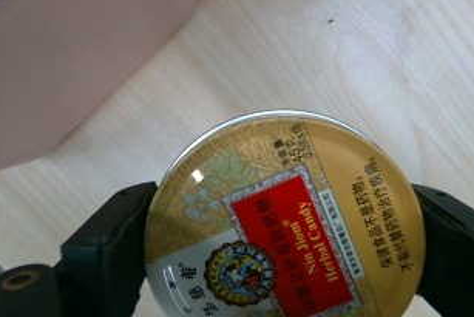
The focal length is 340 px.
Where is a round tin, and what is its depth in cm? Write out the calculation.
Location: (284, 235)
Endpoints: (145, 238), (423, 238)
Size in pixels = 423 − 145 = 278 px
Real size ≈ 6.0 cm
Depth = focal length × real size / size in pixels = 340 × 6.0 / 278 = 7.3 cm
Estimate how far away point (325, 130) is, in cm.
6.7
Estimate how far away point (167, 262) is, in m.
0.074
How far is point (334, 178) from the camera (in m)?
0.068
